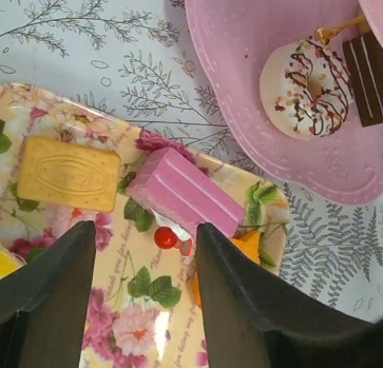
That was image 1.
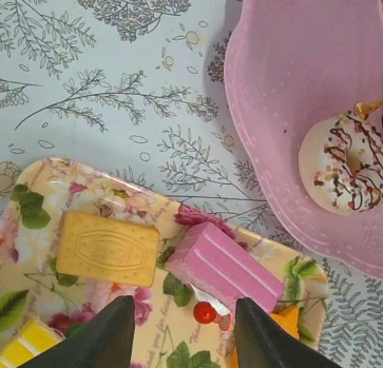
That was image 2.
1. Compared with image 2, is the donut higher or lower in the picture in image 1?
Higher.
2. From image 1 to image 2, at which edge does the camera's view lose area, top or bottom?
Bottom.
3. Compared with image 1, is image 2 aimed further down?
No.
